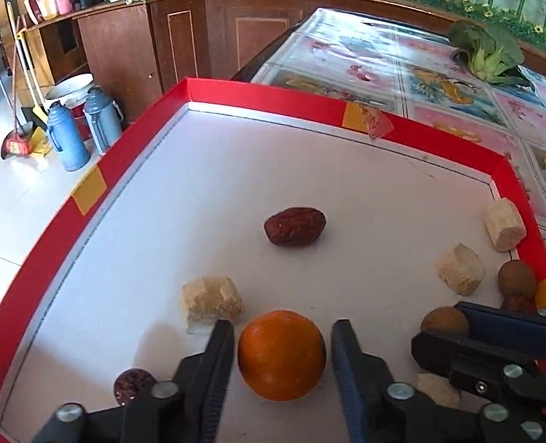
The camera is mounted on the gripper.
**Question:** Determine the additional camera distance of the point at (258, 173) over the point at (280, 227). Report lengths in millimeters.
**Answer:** The front-to-back separation from the point at (280, 227) back to the point at (258, 173) is 44 millimetres.

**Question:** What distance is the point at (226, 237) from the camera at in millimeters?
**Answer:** Relative to the camera, the point at (226, 237) sits at a depth of 159 millimetres.

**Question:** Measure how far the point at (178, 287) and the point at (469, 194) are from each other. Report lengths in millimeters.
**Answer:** The 3D distance between the point at (178, 287) and the point at (469, 194) comes to 195 millimetres.

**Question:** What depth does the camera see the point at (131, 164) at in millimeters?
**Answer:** The photo places the point at (131, 164) at a depth of 183 millimetres.

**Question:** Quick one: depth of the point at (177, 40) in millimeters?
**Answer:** The range from the camera to the point at (177, 40) is 1182 millimetres.

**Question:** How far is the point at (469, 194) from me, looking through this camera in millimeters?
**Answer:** The range from the camera to the point at (469, 194) is 198 millimetres.

